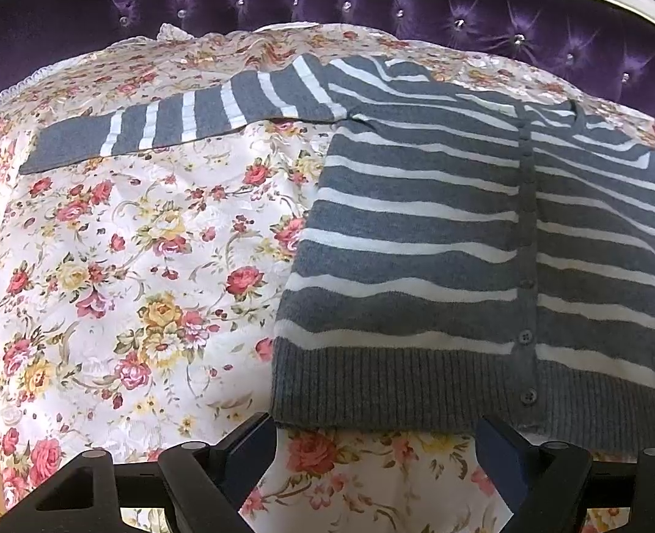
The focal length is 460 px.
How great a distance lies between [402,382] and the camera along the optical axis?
201 millimetres

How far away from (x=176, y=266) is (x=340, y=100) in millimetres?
212

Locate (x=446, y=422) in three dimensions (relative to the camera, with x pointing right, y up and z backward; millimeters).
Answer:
(52, -68, -186)

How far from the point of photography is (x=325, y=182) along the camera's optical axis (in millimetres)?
317

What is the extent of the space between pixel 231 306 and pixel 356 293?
7.1cm

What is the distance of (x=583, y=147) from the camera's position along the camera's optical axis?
0.395m

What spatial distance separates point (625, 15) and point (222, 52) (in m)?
0.601

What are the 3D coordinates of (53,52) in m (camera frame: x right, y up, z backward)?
(-0.438, 0.347, -0.567)

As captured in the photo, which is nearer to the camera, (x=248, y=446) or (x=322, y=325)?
(x=248, y=446)

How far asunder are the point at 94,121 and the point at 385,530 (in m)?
0.438

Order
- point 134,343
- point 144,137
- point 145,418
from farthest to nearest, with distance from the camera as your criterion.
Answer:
point 144,137
point 134,343
point 145,418

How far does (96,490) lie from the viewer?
0.074m

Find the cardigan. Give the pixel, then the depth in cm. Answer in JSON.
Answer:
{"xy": [504, 272], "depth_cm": 25.5}

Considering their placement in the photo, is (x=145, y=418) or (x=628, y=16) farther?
(x=628, y=16)

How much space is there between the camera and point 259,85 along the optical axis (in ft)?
1.347

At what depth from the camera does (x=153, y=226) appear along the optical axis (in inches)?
12.12

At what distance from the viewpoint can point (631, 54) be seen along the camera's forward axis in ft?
1.742

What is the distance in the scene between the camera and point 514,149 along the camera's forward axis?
1.184ft
